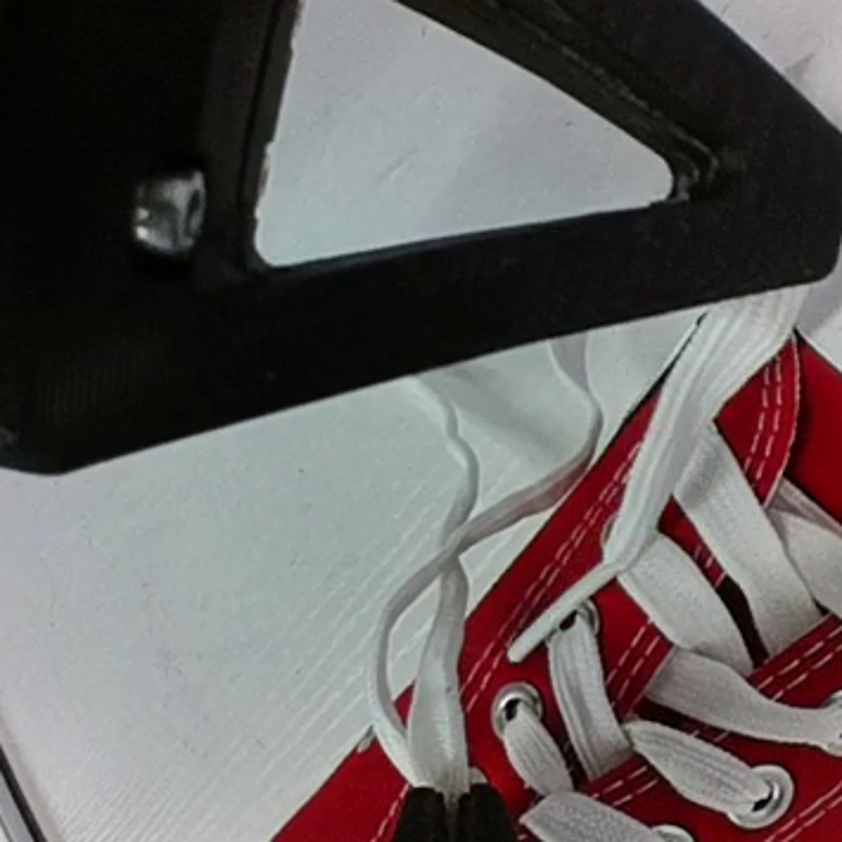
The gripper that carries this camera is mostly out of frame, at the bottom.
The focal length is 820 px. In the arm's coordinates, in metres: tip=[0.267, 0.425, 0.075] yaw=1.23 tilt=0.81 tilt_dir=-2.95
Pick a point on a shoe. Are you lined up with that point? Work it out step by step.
Shoe: at (772, 627)
Where the gripper would land if lowered vertically: (540, 775)
Offset right in the image ≈ 0.033 m
Offset up in the image ≈ 0.021 m
Image right, in the arm's axes = (cos(yaw), sin(yaw)) = (cos(1.23), sin(1.23)) = (0.334, 0.942)
Image up, in the arm's axes = (-sin(yaw), cos(yaw)) = (-0.942, 0.334)
Move = offset right × image right + offset up × image up = 0.033 × (0.334, 0.942) + 0.021 × (-0.942, 0.334) = (-0.009, 0.038) m
Goal = tip + move = (0.267, 0.425) + (-0.009, 0.038) = (0.258, 0.463) m
Length of the move = √((-0.009)² + 0.038²) = 0.039 m
Lined up (within 0.02 m)? 0.039 ≥ 0.02, so no
